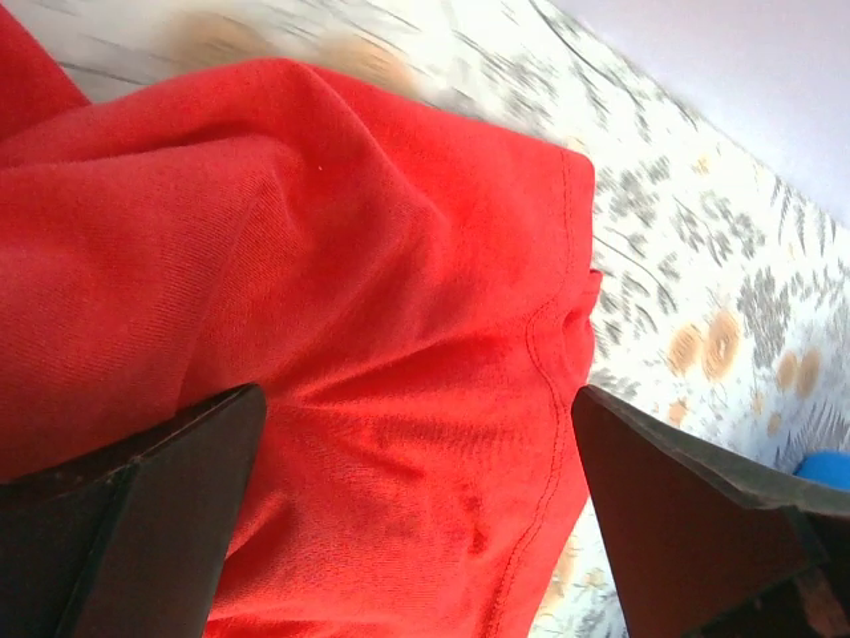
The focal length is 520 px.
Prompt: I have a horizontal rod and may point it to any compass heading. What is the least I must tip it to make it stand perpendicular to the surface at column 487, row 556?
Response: 82 deg.

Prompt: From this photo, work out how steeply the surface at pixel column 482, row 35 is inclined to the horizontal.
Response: 0 deg.

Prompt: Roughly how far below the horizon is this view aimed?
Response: 55 deg.

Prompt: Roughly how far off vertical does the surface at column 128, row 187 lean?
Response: 65 deg.

